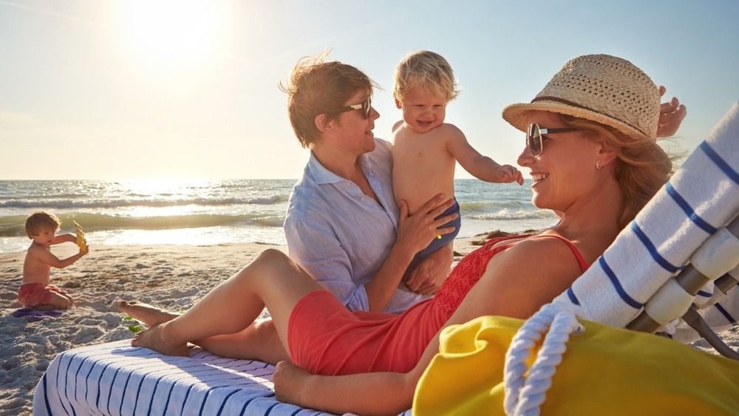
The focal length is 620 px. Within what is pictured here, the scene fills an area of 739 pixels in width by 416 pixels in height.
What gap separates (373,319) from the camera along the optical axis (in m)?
2.83

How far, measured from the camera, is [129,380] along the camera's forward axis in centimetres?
269

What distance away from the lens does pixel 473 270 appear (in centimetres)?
220

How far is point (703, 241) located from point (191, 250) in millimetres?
11615

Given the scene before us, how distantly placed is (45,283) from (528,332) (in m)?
6.82

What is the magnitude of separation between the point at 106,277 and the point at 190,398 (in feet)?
22.5

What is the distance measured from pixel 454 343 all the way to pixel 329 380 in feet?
3.07

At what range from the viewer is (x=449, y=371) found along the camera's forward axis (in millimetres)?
1317

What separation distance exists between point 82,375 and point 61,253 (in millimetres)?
9613

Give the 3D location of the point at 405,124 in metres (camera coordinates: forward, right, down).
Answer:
(4.16, 0.24, -0.56)

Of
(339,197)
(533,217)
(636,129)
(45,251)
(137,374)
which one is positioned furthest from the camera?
(533,217)

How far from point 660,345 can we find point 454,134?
2.86 m

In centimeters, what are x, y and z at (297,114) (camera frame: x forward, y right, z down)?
(369, -43, -56)

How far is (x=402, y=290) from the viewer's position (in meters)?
3.78

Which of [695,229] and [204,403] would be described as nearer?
[695,229]

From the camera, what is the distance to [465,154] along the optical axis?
3.96 m

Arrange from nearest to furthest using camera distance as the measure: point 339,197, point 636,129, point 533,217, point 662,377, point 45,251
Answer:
1. point 662,377
2. point 636,129
3. point 339,197
4. point 45,251
5. point 533,217

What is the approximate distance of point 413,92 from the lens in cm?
392

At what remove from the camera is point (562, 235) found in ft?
7.18

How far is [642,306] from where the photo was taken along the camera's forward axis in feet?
5.11

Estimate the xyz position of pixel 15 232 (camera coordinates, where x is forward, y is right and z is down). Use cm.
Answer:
(1627, -922, 64)

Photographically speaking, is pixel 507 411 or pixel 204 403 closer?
pixel 507 411
